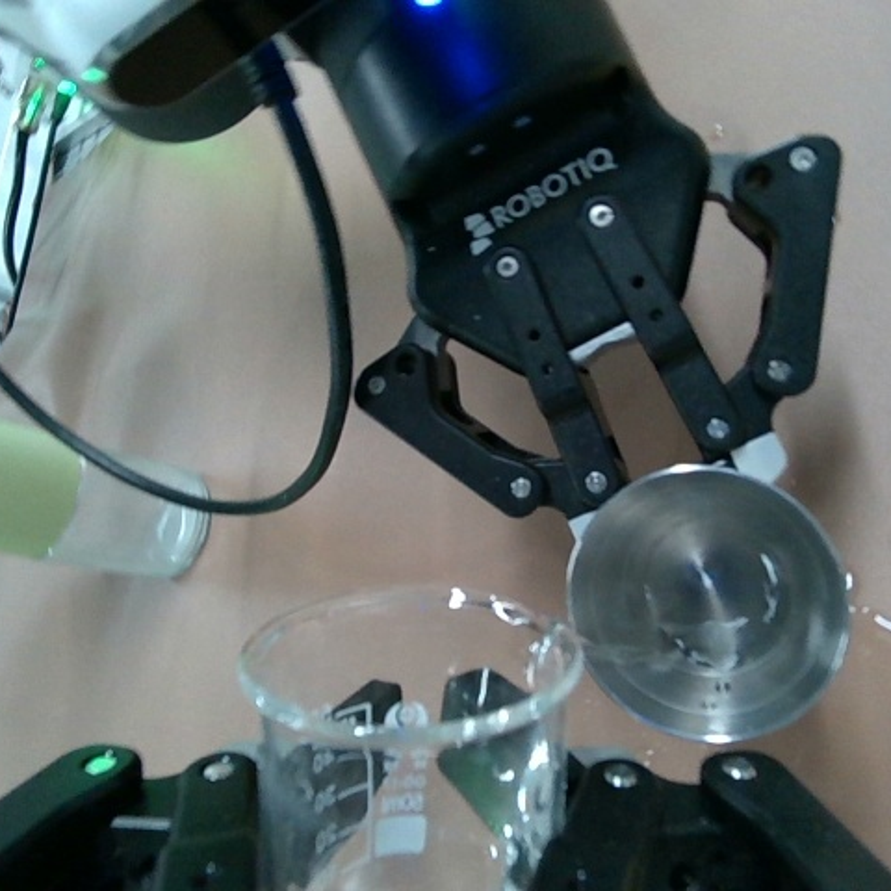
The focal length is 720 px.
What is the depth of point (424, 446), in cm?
18.7
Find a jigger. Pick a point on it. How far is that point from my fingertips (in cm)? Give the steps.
Where the fingertips would meet: at (436, 710), depth ≈ 16.4 cm
Jigger: at (711, 622), depth ≈ 13.5 cm
Forward = object depth - fingertip depth = 13.5 - 16.4 = -2.9 cm
Right of the fingertips ≈ 5.4 cm
Down from the fingertips ≈ -2.7 cm
Total distance = √(forward² + right² + down²) = √((-2.9)² + 5.4² + (-2.7)²) = 6.7 cm
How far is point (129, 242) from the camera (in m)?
0.66
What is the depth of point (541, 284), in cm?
17.4
